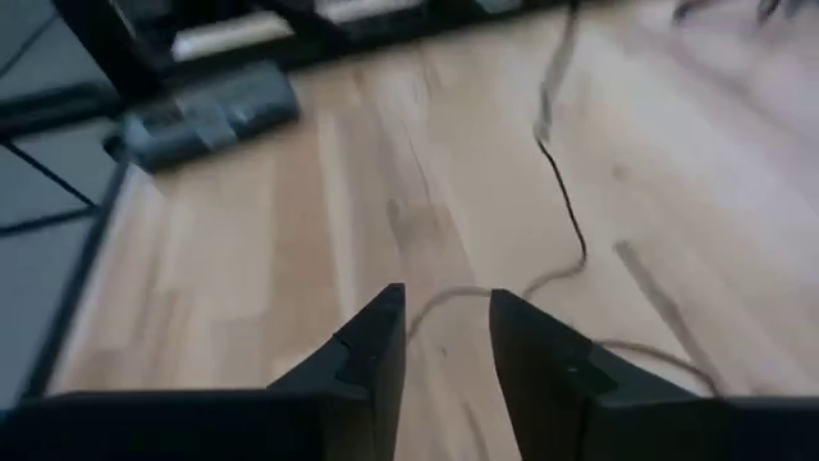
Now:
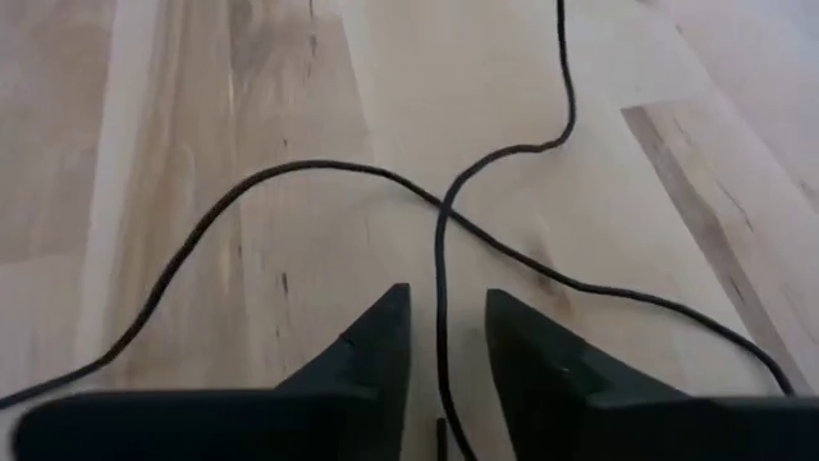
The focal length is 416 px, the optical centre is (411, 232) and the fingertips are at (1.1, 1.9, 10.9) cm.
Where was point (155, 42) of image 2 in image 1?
[354, 235]
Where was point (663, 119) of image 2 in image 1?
[638, 248]
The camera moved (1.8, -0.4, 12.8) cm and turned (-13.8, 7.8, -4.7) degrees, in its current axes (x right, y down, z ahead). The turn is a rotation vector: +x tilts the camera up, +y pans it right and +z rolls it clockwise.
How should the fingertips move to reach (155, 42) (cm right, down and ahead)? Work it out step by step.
Match in image 1: (354, 235)
Lens distortion: small
Without the rotation = (354, 235) rotated by (13.8, -7.8, 4.7) degrees = (296, 124)
Parallax in x = 296 - 155 = 141 px
Pixels from centre = 296 - 411 = -115 px
Depth = (focal length * move right - pixels from centre * move ahead) / parallax = (416 * 1.8 - (-115) * 12.8) / 141 = (748.8 - (-1472)) / 141 = 2220.8 / 141 = 15.8 cm
Right of the camera ≈ -9.9 cm
Down from the camera ≈ -7.3 cm
Offset = (right, down, depth) - fingertips = (-9.9, -7.3, 15.8) - (1.1, 1.9, 10.9) = (-11.0, -9.2, 4.9) cm
Between the fingers? no
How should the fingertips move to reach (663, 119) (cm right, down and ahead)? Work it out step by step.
Match in image 1: (638, 248)
Lens distortion: small
Without the rotation = (638, 248) rotated by (13.8, -7.8, 4.7) degrees = (574, 164)
Parallax in x = 574 - 663 = -89 px
Pixels from centre = 574 - 411 = 163 px
Depth = (focal length * move right - pixels from centre * move ahead) / parallax = (416 * 1.8 - 163 * 12.8) / (-89) = (748.8 - 2086.4) / (-89) = -1337.6 / (-89) = 15.0 cm
Right of the camera ≈ 9.2 cm
Down from the camera ≈ -4.1 cm
Offset = (right, down, depth) - fingertips = (9.2, -4.1, 15.0) - (1.1, 1.9, 10.9) = (8.1, -6.0, 4.1) cm
Between the fingers? no
